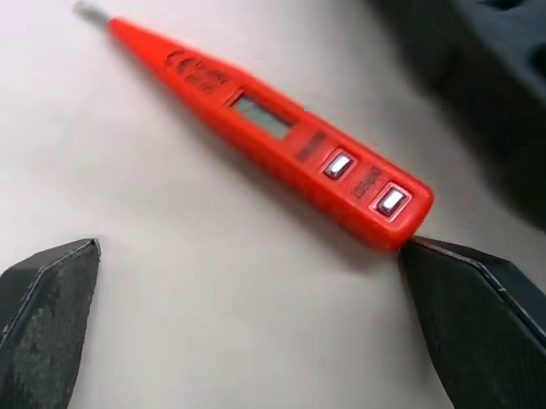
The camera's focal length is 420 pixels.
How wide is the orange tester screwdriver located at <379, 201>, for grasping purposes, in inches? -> ~0.7 in
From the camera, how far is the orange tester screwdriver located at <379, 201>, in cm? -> ~9.2 cm
